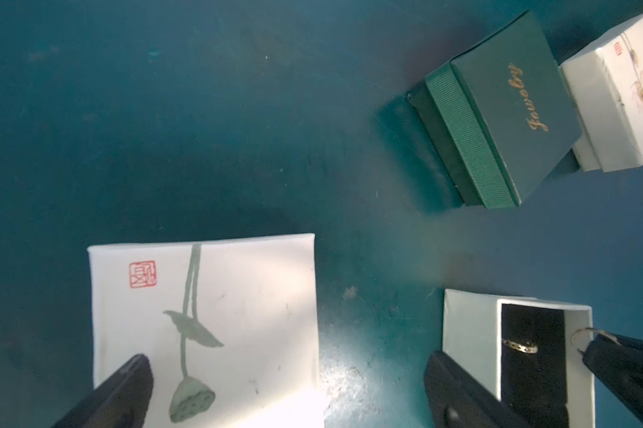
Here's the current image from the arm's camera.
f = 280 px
1. Relative to the dark green box located at (x=495, y=104), is steering to the right a move toward or away from it?
A. toward B. away from
A. toward
2. To centre the green leaf drawing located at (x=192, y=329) in a zoomed-in view, which direction should the view window pan, right or left?
A. left B. right
A. left
